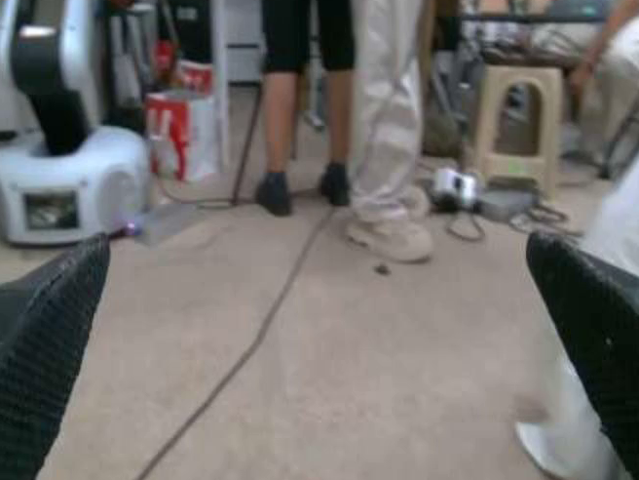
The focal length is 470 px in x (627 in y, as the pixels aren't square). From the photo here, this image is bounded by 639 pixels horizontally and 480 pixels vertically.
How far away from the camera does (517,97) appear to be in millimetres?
1959

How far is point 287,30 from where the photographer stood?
4.974ft

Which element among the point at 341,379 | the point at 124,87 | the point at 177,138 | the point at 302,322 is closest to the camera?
the point at 341,379

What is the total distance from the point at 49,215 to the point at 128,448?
63.8 cm

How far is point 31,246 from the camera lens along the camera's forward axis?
1.246 meters

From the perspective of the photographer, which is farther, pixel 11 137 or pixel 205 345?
pixel 11 137

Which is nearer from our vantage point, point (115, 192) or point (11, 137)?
point (115, 192)

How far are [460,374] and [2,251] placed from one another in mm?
1178

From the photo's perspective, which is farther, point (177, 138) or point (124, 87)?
point (124, 87)

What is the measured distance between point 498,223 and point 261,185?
839 mm

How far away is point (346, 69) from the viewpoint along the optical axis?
5.339 feet

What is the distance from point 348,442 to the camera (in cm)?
85.5

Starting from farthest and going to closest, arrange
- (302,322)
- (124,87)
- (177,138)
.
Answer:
1. (124,87)
2. (177,138)
3. (302,322)

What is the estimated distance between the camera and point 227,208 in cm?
161.8

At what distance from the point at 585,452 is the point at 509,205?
1.133 meters

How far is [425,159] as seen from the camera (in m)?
2.206

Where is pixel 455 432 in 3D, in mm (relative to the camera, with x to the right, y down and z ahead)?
(248, 267, 895)

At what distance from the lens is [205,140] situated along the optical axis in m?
1.701

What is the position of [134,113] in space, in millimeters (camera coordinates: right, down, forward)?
(-803, -412, 1974)

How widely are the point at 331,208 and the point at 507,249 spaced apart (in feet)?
1.914

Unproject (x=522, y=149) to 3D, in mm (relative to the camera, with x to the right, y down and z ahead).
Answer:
(808, -273, 1968)

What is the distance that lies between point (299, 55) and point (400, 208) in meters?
0.504

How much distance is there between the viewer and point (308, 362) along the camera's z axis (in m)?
1.024
